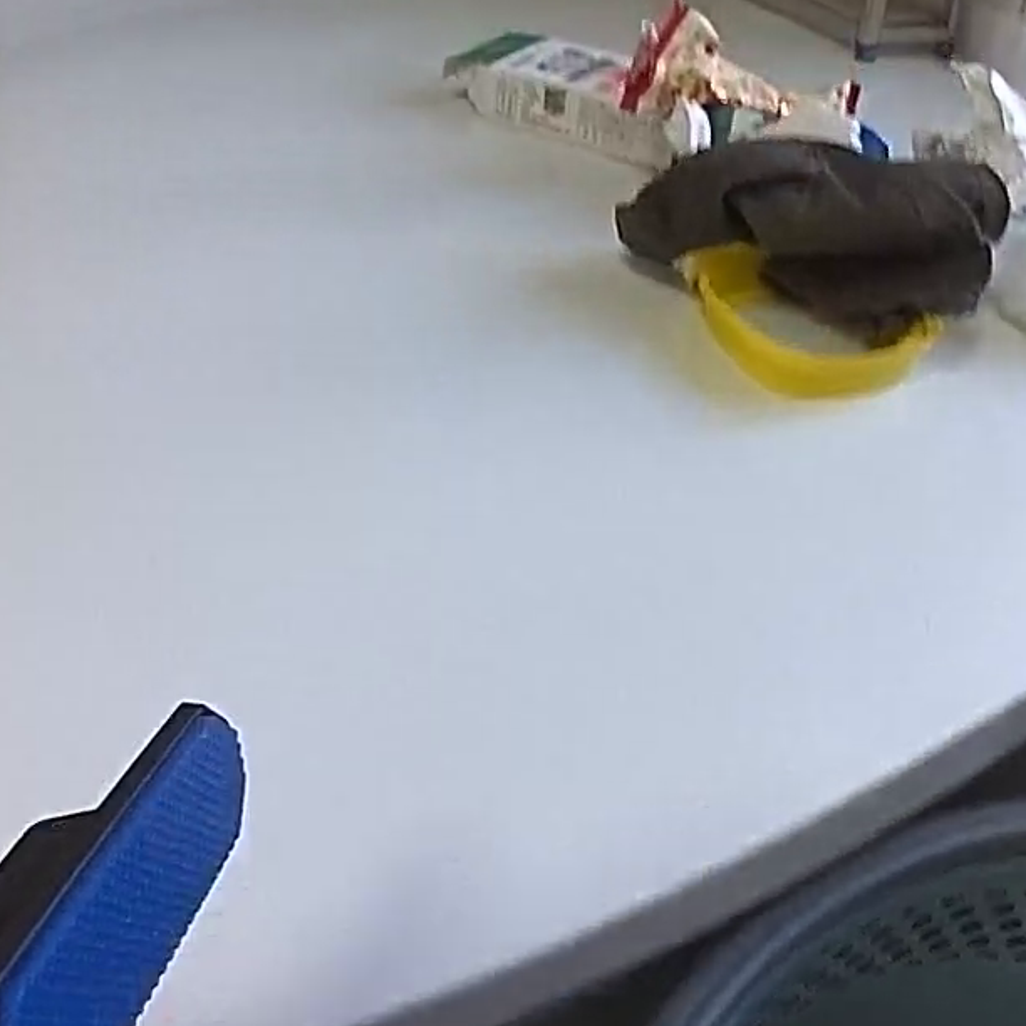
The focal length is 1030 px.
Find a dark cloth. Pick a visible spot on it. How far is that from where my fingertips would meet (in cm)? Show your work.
Where the fingertips would meet: pixel (654, 694), depth ≈ 13.1 cm
Dark cloth: pixel (825, 222), depth ≈ 30.7 cm
Forward = object depth - fingertip depth = 30.7 - 13.1 = 17.6 cm
Right of the fingertips ≈ 5.2 cm
Down from the fingertips ≈ -9.7 cm
Straight-line distance = √(forward² + right² + down²) = √(17.6² + 5.2² + (-9.7)²) = 20.8 cm
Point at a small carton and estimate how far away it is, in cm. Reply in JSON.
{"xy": [557, 88], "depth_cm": 41.9}
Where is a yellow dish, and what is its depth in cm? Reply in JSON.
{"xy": [792, 356], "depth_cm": 30.1}
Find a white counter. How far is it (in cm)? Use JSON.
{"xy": [155, 481], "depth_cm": 24.6}
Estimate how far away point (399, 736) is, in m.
0.20
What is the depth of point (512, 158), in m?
0.41
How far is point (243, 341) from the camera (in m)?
0.30
